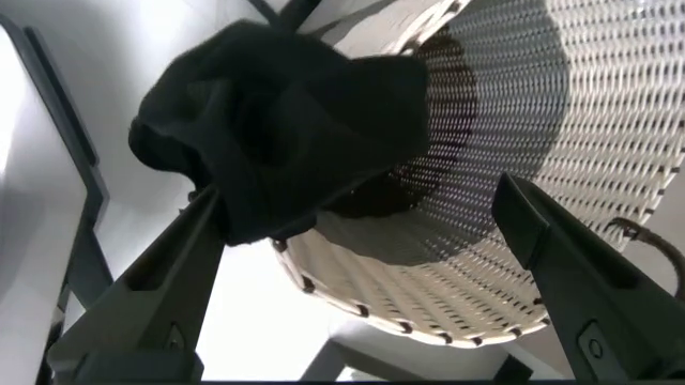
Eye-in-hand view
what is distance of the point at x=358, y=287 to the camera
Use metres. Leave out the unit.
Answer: 0.284
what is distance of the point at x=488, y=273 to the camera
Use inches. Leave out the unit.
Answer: 15.4
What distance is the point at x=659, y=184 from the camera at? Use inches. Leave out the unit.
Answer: 14.9
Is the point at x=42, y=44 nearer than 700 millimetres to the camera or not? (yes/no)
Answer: yes
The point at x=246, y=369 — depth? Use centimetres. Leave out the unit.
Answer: 73.1
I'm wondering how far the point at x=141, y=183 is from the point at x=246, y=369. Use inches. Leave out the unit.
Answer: 17.6
